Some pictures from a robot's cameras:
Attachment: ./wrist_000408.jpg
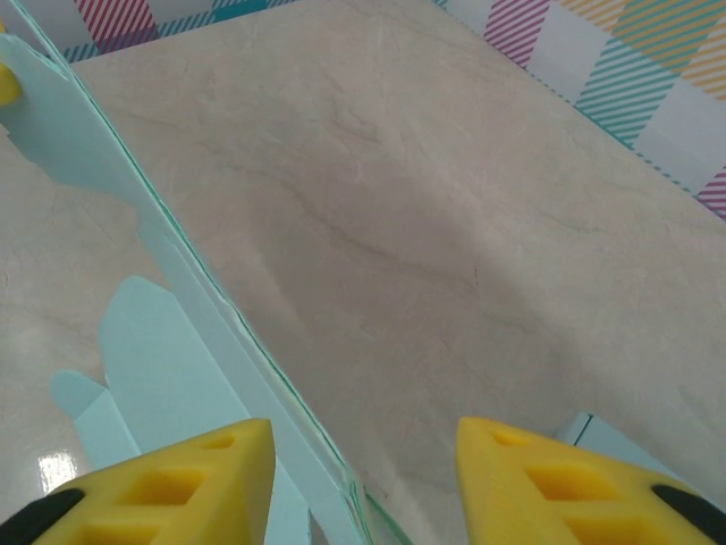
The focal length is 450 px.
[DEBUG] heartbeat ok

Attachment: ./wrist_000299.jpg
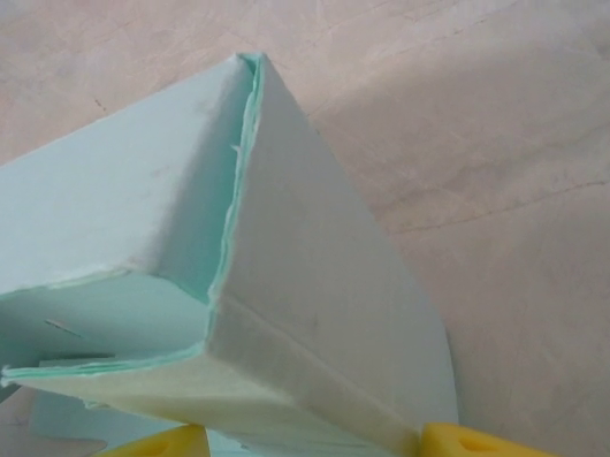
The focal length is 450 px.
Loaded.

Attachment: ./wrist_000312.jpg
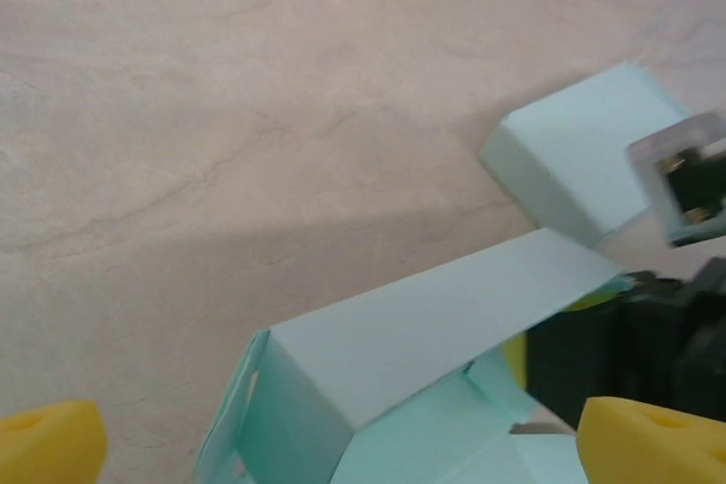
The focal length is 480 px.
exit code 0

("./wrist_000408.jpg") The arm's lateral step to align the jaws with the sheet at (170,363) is 4.5 inches left.
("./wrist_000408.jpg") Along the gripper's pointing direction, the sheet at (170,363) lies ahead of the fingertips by 5.7 inches.
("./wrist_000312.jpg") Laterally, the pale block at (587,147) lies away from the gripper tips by 6.8 inches right.
